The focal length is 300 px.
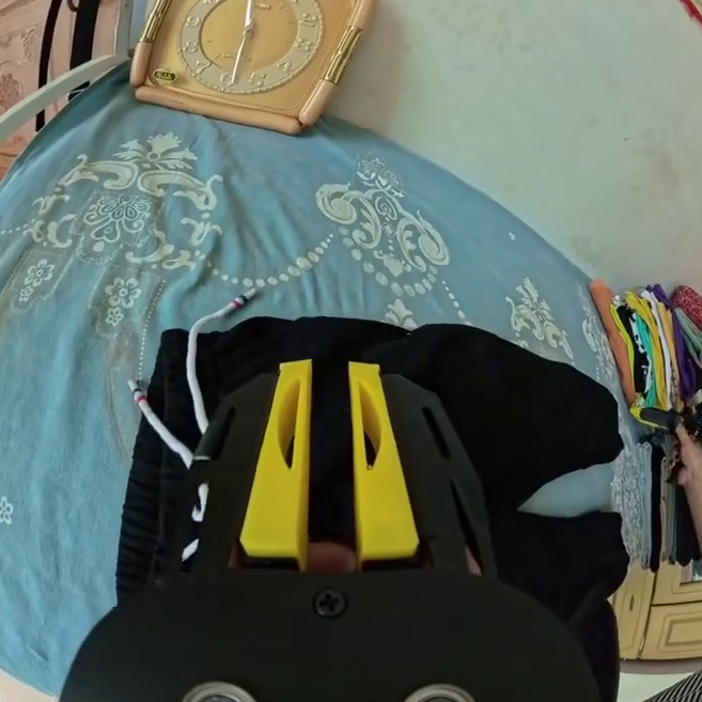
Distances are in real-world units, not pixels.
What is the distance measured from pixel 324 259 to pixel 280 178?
0.186 m

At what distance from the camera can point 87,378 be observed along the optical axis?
0.229m

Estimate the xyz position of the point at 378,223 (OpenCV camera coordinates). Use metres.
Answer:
(0.052, -0.229, 0.520)

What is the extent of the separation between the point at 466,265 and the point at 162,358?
56.7 centimetres

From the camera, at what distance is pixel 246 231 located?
0.389 meters

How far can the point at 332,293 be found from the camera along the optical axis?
0.408m

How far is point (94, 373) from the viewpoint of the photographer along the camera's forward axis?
0.770ft

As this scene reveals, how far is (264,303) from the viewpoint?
35.6cm

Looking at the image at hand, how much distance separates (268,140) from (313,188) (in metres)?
0.164

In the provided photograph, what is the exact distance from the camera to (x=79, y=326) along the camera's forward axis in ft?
0.797

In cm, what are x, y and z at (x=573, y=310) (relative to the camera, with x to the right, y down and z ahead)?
(70.4, -14.0, 80.9)

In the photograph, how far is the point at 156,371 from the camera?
0.260 metres

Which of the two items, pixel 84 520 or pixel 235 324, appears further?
pixel 235 324

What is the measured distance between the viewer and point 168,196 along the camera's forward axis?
360 millimetres

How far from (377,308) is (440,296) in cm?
14.5

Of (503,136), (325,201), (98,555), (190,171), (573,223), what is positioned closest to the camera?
(98,555)

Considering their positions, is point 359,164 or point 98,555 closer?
point 98,555

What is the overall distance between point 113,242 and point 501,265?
0.759 metres

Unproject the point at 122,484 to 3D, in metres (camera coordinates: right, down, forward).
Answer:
(-0.208, 0.119, 0.207)

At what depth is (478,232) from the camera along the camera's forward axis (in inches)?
26.72

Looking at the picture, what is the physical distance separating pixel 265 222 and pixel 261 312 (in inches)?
6.15

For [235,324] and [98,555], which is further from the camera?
[235,324]

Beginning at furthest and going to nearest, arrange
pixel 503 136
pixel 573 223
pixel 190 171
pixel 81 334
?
pixel 573 223 → pixel 503 136 → pixel 190 171 → pixel 81 334
